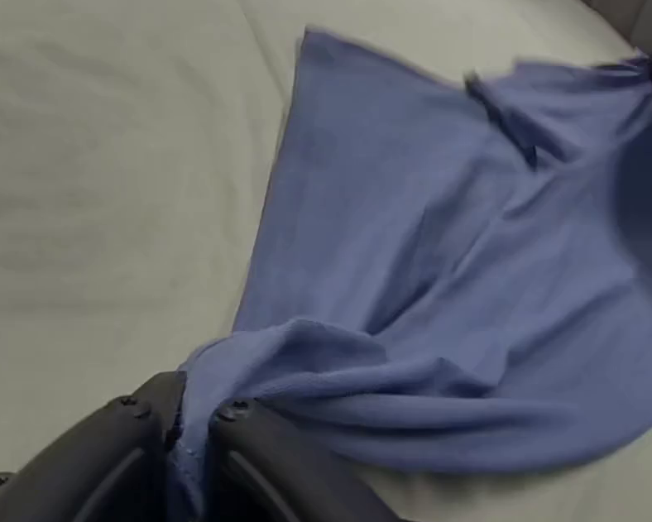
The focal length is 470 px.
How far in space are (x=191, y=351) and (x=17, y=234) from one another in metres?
0.109

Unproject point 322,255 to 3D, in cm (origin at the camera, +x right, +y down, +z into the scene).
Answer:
(-0.2, -0.3, 26.1)

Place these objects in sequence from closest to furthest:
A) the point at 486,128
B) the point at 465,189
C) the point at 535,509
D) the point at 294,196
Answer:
the point at 535,509 → the point at 294,196 → the point at 465,189 → the point at 486,128

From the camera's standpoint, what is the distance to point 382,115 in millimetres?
367

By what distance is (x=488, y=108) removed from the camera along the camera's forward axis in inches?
16.96

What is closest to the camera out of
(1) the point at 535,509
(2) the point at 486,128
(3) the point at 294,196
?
(1) the point at 535,509

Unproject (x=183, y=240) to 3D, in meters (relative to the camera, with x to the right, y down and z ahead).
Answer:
(-0.075, -0.010, 0.240)

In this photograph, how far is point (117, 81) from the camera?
0.295m

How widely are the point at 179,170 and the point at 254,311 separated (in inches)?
4.04

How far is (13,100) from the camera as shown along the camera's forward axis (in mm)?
251

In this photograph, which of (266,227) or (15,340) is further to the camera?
(266,227)

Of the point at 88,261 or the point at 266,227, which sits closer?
the point at 88,261

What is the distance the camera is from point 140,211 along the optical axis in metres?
0.240

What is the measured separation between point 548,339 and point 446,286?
2.98 inches

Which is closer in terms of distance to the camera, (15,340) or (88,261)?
(15,340)

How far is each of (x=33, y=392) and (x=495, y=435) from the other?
0.198 metres

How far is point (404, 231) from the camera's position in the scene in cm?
28.0

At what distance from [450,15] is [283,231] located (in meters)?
0.530

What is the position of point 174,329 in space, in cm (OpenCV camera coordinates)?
(-6.9, 3.3, 21.1)

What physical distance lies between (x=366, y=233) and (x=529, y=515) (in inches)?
7.05

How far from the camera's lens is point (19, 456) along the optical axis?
0.153 metres

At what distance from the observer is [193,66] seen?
33.3cm

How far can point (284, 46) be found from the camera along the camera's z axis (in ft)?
1.304
